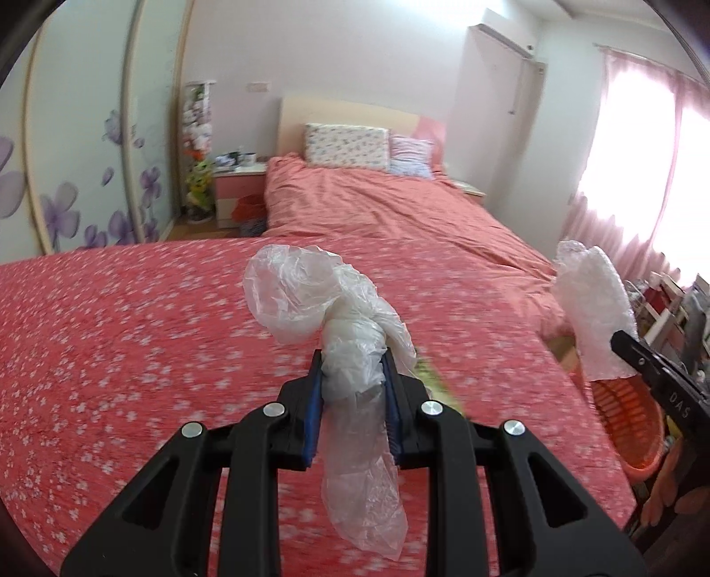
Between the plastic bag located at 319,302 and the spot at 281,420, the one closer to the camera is the spot at 281,420.
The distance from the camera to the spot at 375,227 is 3.6 feet.
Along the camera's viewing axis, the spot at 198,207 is 6.4 feet out.
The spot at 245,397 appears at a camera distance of 0.7 feet.
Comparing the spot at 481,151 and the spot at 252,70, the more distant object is the spot at 481,151.
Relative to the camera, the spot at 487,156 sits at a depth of 8.4 feet.
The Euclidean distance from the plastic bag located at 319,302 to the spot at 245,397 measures 0.5 feet.
